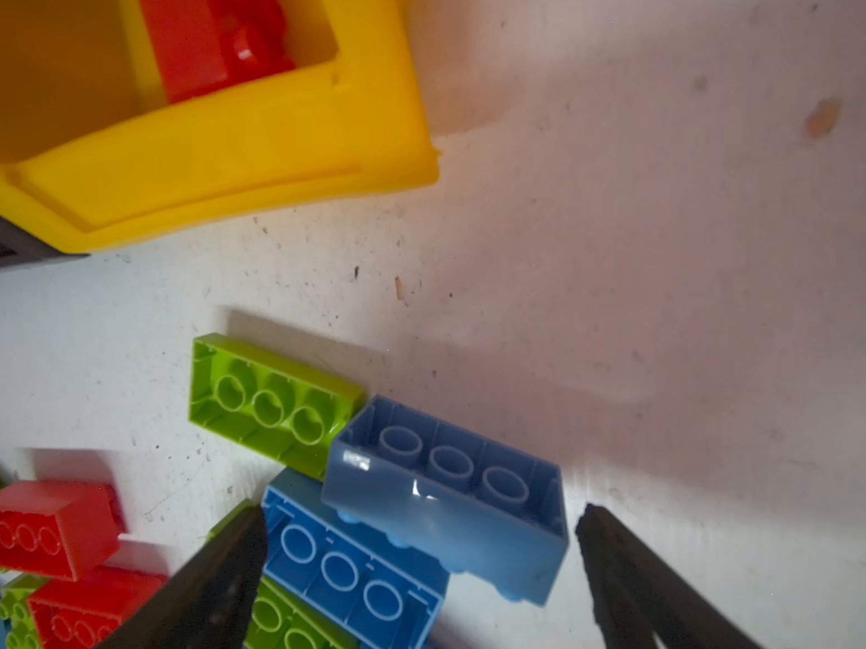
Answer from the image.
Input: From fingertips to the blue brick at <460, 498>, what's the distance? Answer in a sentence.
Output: Distance from the claw tips to the blue brick at <460, 498> is estimated at 1.3cm.
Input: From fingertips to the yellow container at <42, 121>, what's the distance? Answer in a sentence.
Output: Distance from the claw tips to the yellow container at <42, 121> is estimated at 14.5cm.
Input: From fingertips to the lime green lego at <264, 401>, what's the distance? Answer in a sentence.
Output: Distance from the claw tips to the lime green lego at <264, 401> is estimated at 7.2cm.
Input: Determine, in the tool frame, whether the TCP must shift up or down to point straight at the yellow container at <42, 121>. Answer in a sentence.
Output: In the gripper frame, pointing straight at the yellow container at <42, 121> requires the gripper to move up.
